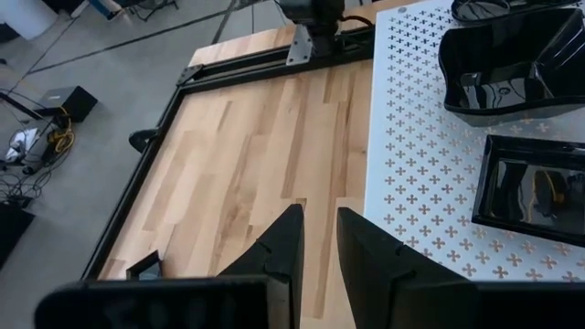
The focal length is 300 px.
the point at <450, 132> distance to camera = 233 millimeters
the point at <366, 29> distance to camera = 559 millimeters
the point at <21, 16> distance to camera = 4232 millimeters
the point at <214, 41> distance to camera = 2662 millimeters
